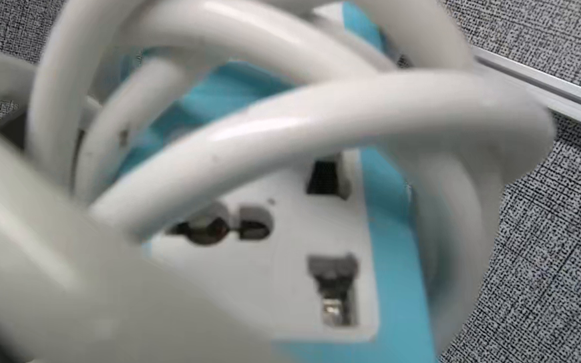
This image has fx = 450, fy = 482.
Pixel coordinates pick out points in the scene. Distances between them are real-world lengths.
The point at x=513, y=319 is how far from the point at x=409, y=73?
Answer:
About 22 inches
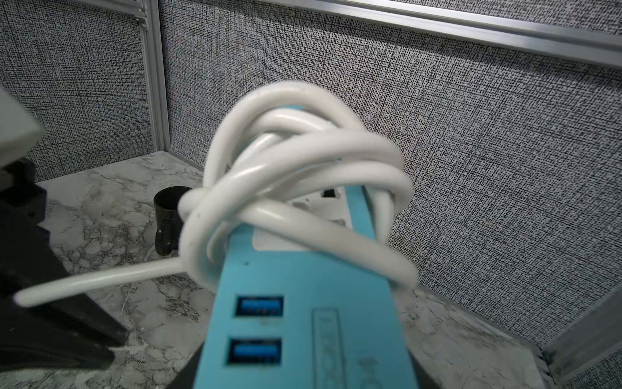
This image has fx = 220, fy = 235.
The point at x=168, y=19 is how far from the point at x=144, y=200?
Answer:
About 20 inches
